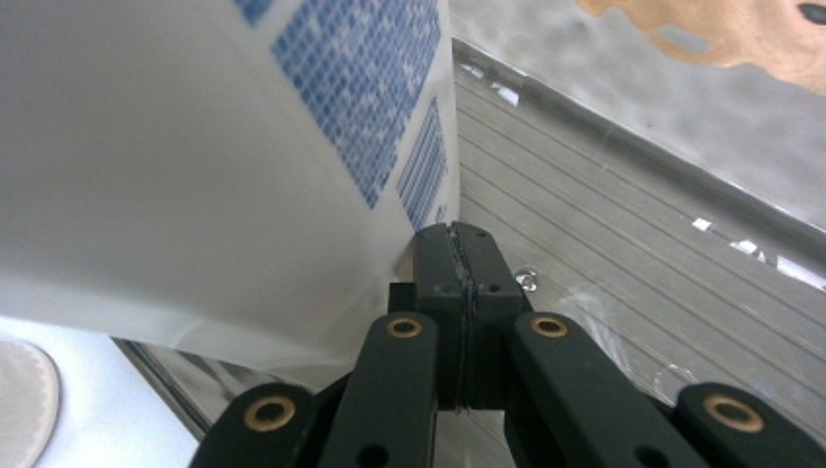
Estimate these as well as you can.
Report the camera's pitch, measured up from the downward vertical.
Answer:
roughly 21 deg
